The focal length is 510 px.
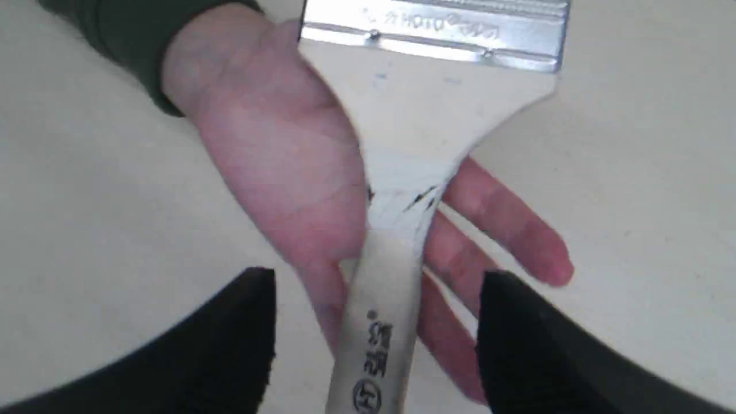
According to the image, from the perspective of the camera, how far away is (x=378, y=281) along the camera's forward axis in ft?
0.449

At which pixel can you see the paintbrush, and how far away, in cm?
(403, 143), 14.3 cm

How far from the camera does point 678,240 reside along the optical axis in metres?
0.317

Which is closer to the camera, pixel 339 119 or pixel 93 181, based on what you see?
pixel 339 119

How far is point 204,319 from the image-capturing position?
0.089m

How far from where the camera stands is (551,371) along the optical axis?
0.259 feet

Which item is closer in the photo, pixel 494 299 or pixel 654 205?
pixel 494 299

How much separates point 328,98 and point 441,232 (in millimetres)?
60

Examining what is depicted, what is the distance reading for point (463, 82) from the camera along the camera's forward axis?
0.458 feet

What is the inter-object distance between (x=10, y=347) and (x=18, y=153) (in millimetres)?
123

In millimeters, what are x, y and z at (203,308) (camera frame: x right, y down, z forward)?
(-30, 21, 95)

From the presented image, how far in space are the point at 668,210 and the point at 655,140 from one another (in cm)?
4.6

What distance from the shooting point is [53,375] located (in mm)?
308

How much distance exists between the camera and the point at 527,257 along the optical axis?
6.41 inches

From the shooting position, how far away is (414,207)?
0.142 metres

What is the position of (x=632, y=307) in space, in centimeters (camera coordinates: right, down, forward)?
(15.7, 6.7, 30.8)

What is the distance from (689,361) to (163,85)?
1.048 ft
